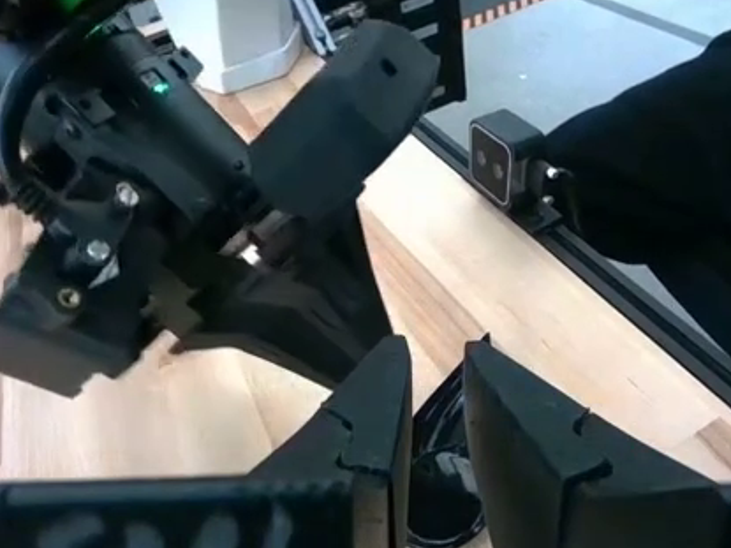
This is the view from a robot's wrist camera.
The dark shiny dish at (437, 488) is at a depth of 23.5 centimeters.
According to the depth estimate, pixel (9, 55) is 17.3 centimeters from the camera.
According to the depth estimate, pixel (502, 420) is 7.8 centimeters from the camera.
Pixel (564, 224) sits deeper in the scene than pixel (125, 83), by 16.1 centimeters.
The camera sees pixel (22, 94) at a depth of 16.9 centimeters.
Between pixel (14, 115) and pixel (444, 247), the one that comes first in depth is pixel (14, 115).
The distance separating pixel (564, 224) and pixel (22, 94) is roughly 28.3 centimeters.
